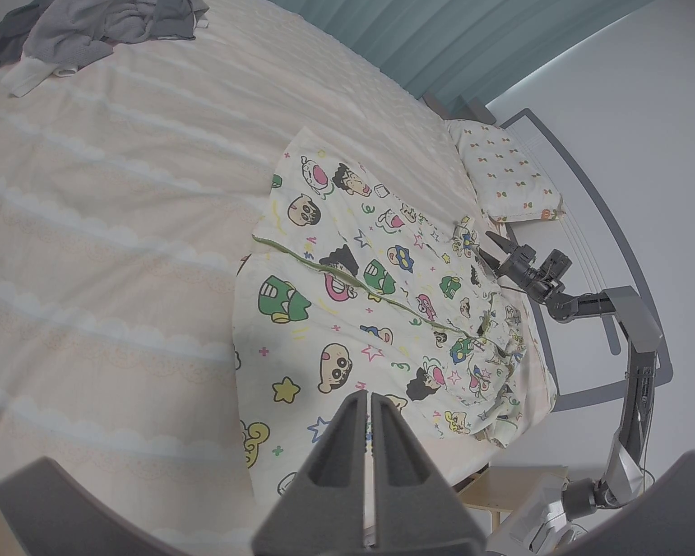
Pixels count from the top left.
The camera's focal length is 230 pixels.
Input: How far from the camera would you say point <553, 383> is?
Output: 58 centimeters.
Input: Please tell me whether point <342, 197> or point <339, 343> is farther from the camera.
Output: Point <342, 197>.
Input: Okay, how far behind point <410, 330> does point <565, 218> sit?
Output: 42 centimeters.
